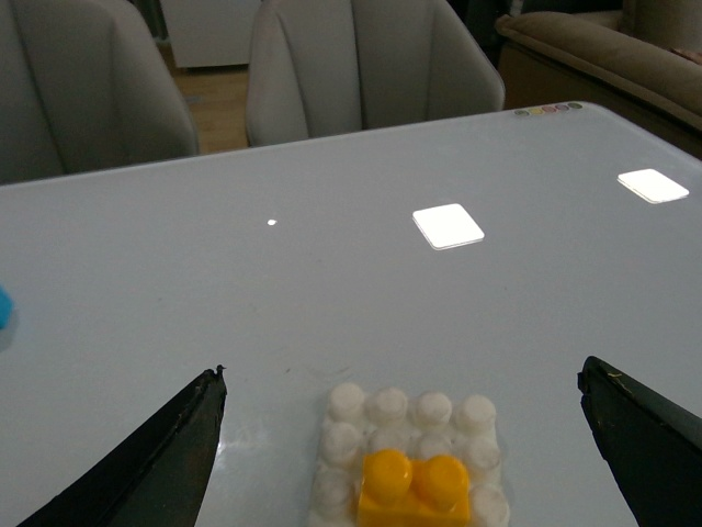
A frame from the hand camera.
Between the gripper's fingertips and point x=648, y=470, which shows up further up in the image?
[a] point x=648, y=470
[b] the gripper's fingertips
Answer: b
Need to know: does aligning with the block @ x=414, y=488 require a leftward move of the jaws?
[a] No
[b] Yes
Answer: a
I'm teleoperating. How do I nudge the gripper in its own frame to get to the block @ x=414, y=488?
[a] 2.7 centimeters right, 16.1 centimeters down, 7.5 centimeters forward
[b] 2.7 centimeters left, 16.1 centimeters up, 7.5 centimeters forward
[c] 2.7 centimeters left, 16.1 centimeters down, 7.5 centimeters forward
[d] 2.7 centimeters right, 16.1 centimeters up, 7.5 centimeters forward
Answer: a
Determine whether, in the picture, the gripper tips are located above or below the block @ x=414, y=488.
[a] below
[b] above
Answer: b
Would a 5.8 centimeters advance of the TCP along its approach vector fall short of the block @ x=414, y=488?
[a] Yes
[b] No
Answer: a
